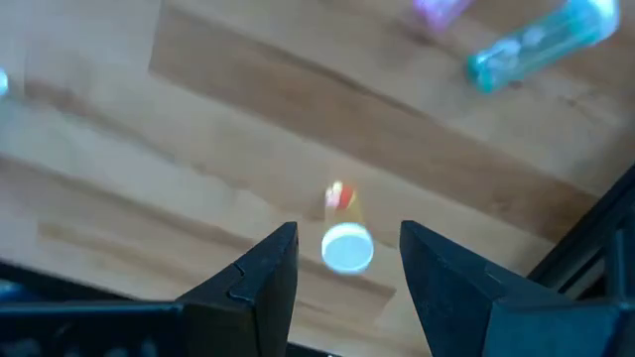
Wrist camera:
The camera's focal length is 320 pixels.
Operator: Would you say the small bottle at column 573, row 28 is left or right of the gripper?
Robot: right
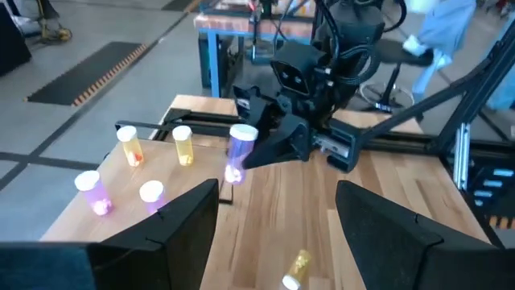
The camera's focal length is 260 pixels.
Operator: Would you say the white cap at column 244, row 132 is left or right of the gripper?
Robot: left
